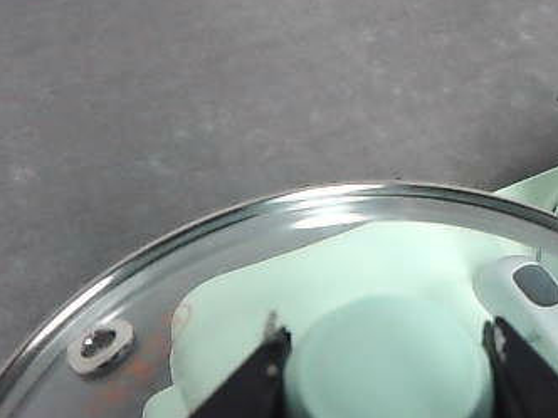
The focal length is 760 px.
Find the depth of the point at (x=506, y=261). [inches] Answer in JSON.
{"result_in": 7.0}
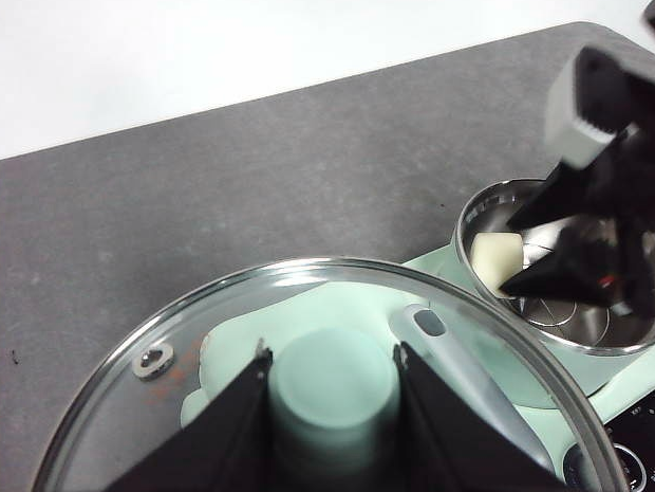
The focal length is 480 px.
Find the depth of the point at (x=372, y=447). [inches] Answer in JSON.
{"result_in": 3.9}
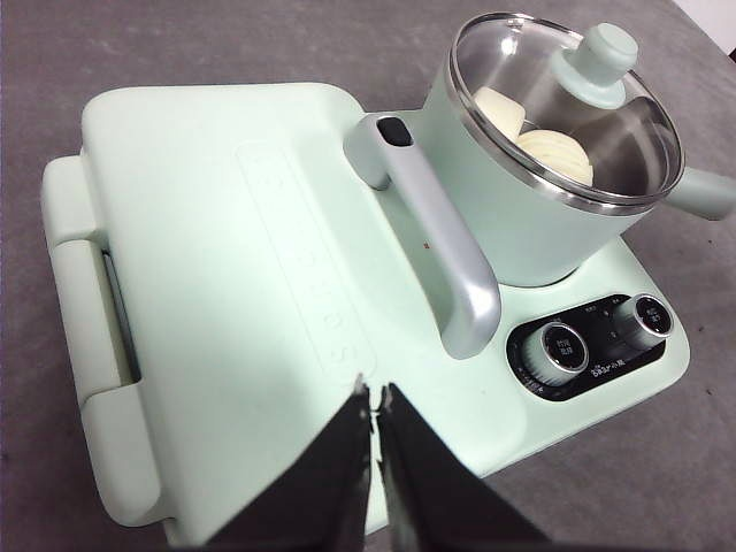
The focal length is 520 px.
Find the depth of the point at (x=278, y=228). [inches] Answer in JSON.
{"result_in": 10.6}
